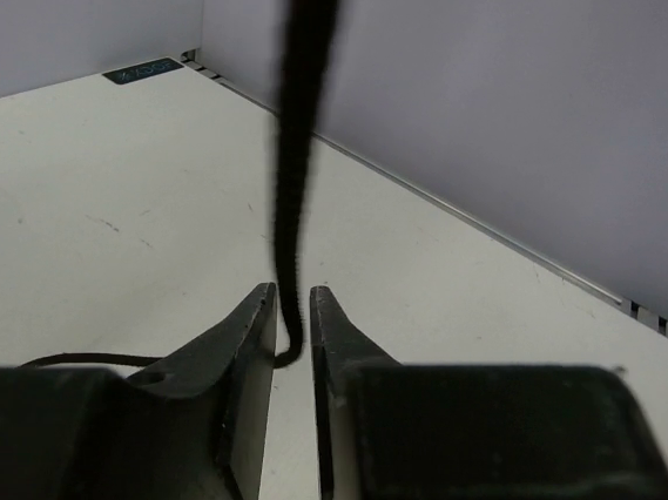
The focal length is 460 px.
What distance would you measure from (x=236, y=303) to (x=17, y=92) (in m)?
0.37

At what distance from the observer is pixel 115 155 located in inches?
17.65

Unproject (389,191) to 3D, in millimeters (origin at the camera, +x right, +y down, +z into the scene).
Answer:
(62, -66, 528)

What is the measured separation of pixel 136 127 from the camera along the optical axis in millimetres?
493

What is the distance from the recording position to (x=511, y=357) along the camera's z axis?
39.7cm

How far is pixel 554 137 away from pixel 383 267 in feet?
0.79

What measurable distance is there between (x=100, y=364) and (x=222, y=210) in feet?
0.60

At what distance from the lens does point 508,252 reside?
50.3 cm

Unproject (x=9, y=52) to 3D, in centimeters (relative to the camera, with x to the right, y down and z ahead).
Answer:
(-33.8, -20.7, 45.6)

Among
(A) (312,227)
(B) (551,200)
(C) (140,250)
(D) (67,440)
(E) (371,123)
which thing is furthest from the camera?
(E) (371,123)

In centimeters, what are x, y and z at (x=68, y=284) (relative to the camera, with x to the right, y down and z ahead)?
(-19.7, 2.6, 33.1)

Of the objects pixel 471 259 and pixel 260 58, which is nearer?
pixel 471 259

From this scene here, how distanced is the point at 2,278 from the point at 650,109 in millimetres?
576

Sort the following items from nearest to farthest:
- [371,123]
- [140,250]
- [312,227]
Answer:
[140,250] < [312,227] < [371,123]

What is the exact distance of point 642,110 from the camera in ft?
1.48

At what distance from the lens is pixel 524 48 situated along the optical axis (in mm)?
473

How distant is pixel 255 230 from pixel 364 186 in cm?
15.5

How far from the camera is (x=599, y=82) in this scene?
0.46 metres

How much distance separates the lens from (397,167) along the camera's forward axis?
606mm

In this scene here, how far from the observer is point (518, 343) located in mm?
411

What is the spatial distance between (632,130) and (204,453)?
0.53 m

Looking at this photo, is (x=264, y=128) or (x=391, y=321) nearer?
(x=391, y=321)

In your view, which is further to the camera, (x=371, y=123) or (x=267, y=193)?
(x=371, y=123)
